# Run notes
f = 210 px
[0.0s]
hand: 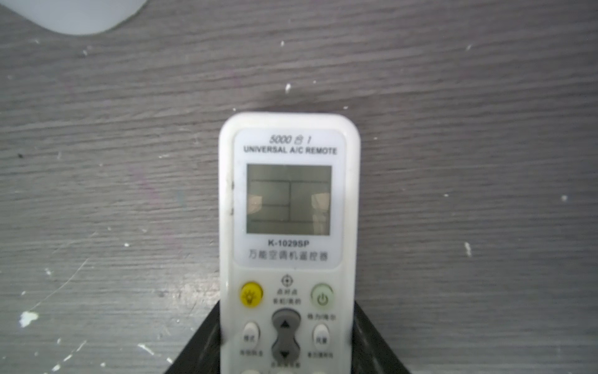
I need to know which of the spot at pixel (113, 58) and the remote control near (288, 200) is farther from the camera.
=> the spot at pixel (113, 58)
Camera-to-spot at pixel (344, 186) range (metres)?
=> approximately 0.069 m
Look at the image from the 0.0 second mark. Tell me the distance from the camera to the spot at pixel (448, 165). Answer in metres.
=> approximately 0.090 m
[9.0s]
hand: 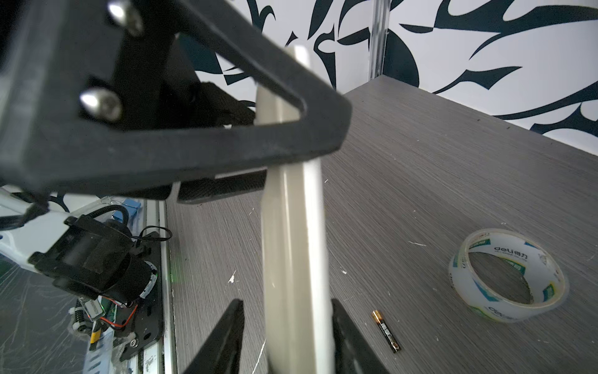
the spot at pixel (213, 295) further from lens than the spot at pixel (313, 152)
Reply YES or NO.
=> YES
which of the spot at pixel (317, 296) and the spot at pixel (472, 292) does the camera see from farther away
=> the spot at pixel (472, 292)
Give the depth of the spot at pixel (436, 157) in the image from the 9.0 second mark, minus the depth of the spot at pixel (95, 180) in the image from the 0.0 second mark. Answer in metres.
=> 0.309 m
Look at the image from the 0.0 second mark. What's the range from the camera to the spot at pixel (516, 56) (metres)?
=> approximately 0.085 m
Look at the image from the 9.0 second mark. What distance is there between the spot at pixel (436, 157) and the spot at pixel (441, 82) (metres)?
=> approximately 0.261 m
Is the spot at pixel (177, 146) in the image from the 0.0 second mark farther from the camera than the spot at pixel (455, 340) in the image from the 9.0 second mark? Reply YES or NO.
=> NO
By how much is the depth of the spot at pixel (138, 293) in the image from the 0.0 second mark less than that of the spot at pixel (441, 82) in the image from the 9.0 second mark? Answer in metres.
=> 0.436 m
